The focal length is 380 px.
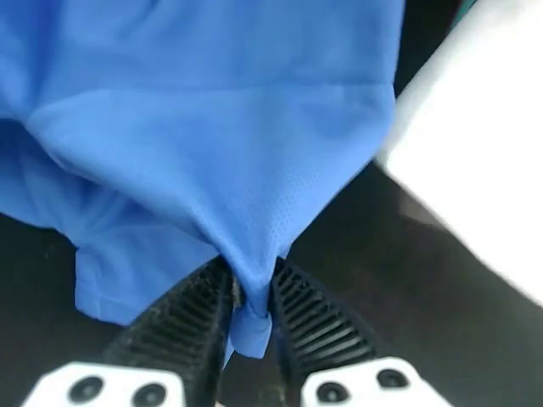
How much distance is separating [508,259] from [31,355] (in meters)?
0.293

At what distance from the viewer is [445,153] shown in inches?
6.26

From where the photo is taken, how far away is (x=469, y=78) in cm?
15.3

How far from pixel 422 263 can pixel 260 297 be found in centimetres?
16.4

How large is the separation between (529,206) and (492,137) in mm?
35

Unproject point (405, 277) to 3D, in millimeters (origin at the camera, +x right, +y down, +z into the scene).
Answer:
(89, 51, 249)

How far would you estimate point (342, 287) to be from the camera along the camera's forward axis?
0.822 feet

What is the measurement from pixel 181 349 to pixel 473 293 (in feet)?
0.744

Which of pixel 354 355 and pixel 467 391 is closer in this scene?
pixel 354 355

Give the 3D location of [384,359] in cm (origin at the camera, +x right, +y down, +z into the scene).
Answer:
(2.5, 3.4, 8.3)

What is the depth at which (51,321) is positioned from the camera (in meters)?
0.256

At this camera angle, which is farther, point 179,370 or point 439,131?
point 439,131

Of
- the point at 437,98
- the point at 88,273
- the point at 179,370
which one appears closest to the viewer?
the point at 179,370

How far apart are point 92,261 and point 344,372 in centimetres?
18.8

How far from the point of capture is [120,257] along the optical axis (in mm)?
223

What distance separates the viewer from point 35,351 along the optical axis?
0.858ft

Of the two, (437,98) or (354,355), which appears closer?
(354,355)

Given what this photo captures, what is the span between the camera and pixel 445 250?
0.802 ft

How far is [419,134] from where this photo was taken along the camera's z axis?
0.519 feet

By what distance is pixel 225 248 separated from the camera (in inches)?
4.67

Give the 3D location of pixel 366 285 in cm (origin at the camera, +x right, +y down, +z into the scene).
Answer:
(6.5, 5.7, 25.0)

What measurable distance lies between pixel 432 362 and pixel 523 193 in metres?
0.154

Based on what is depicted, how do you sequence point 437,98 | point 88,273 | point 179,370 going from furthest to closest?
1. point 88,273
2. point 437,98
3. point 179,370
